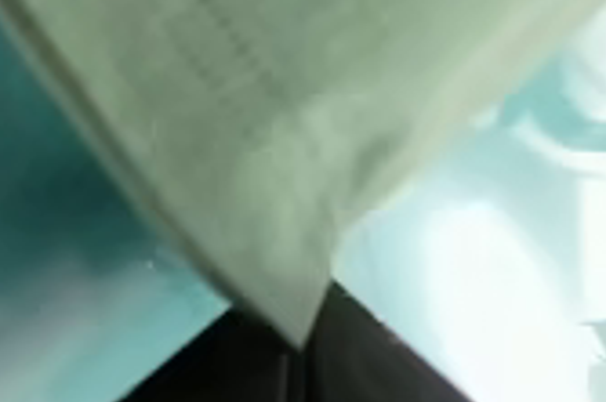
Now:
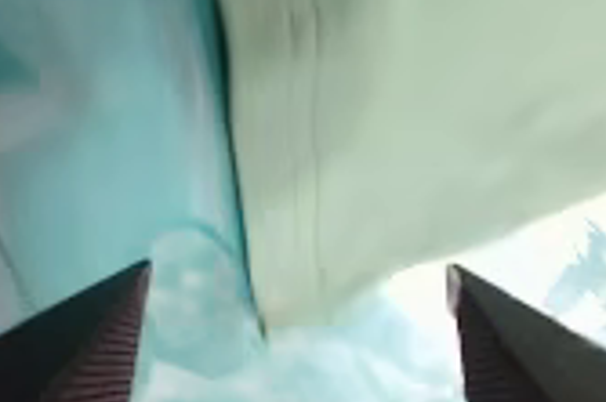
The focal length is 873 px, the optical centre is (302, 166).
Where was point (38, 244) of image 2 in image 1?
out of view
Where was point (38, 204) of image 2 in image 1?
out of view
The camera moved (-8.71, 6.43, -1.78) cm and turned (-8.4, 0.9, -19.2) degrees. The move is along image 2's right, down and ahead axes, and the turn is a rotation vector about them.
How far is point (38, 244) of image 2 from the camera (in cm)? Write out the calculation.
In image 1: out of view, so can't triangulate
Depth ≈ 23.1 cm
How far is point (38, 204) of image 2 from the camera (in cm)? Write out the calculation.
In image 1: out of view, so can't triangulate
Depth ≈ 22.5 cm
